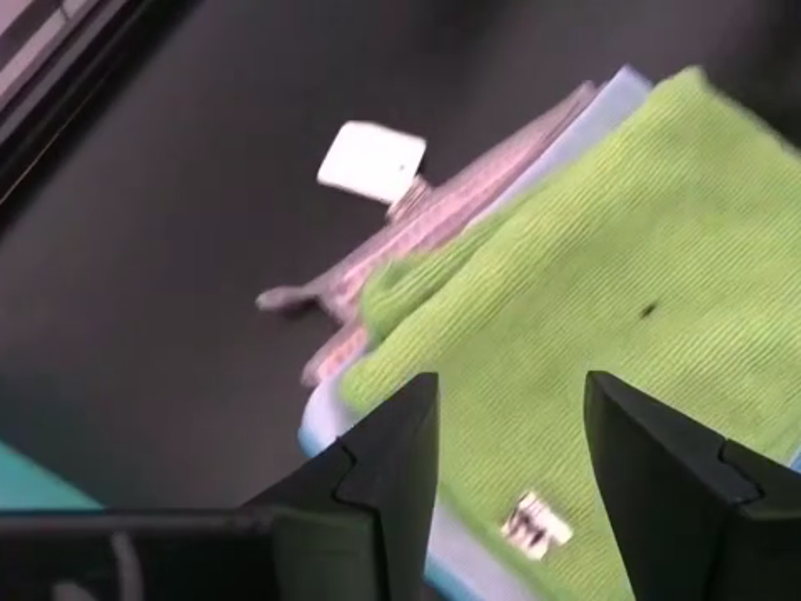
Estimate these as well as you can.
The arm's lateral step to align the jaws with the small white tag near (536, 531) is 1.5 cm to the right.
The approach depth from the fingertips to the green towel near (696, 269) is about 11.4 cm.
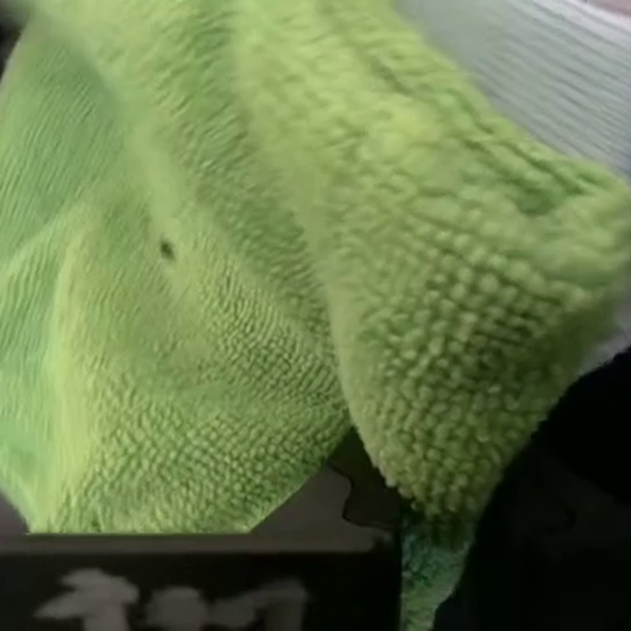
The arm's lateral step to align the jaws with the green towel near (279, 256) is 2.7 cm to the left.
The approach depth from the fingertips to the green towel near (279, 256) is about 0.7 cm.
